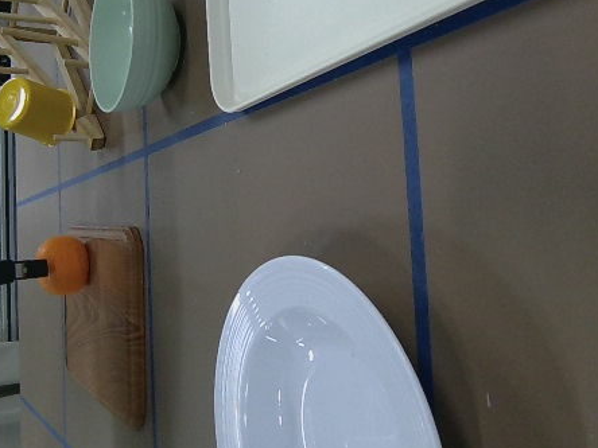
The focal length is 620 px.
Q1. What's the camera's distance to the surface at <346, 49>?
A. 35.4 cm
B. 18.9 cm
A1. A

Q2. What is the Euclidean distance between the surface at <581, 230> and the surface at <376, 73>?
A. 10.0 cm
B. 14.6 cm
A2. B

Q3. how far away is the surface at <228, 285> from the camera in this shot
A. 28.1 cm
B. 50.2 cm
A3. B

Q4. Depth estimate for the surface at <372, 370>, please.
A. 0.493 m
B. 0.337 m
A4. B

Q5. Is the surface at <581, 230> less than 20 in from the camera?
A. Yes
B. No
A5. A

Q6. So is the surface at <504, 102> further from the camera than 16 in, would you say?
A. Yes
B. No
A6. B

